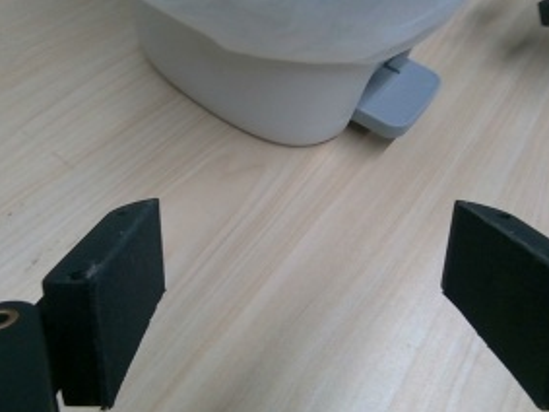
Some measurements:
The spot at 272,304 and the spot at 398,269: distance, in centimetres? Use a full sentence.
Measured point to point, the spot at 272,304 and the spot at 398,269 are 8 cm apart.

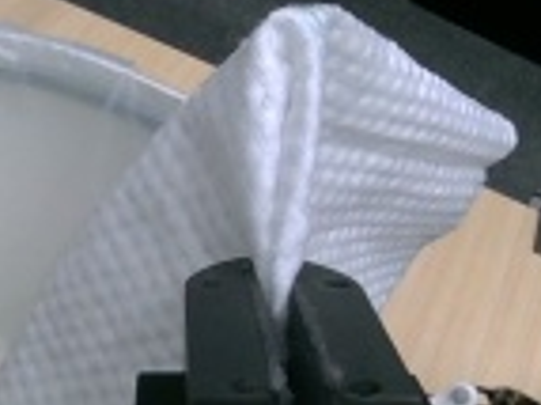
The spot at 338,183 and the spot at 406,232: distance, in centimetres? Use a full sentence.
Measured point to point, the spot at 338,183 and the spot at 406,232 are 4 cm apart.

